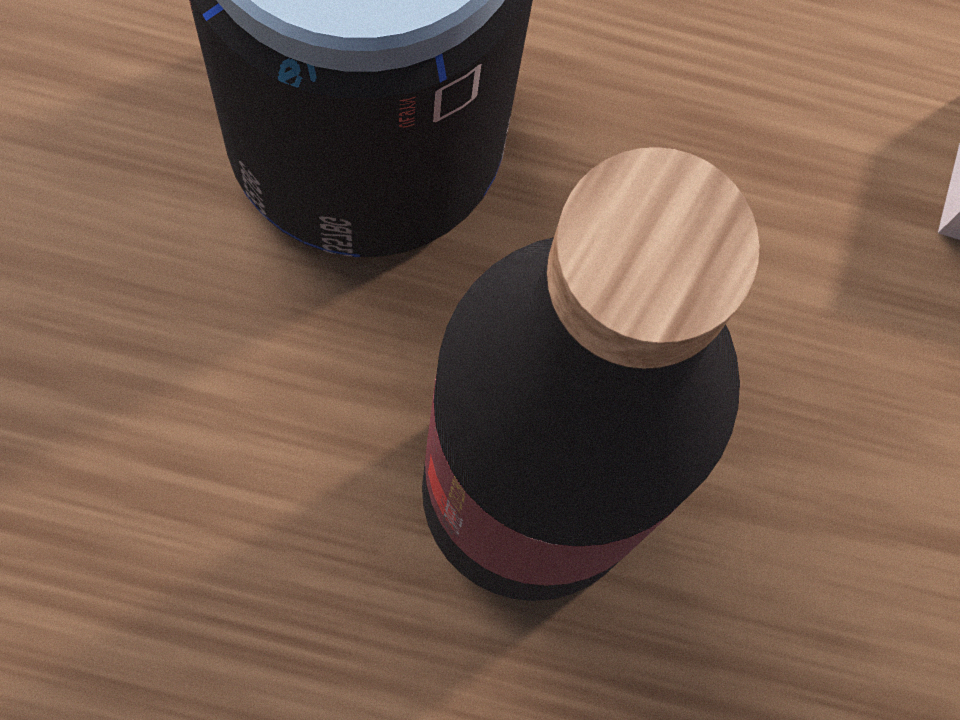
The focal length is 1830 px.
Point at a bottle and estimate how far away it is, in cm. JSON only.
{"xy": [590, 377], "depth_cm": 29.6}
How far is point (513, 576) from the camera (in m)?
0.441
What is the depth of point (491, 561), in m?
0.432
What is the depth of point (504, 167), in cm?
51.4
